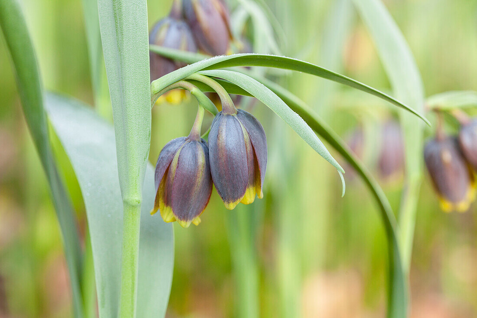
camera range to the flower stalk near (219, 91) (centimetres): 20.0
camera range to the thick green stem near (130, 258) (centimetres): 20.5
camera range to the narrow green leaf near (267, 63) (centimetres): 20.4
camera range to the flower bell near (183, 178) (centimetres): 20.4
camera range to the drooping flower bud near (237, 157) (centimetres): 19.8
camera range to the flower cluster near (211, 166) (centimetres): 20.2
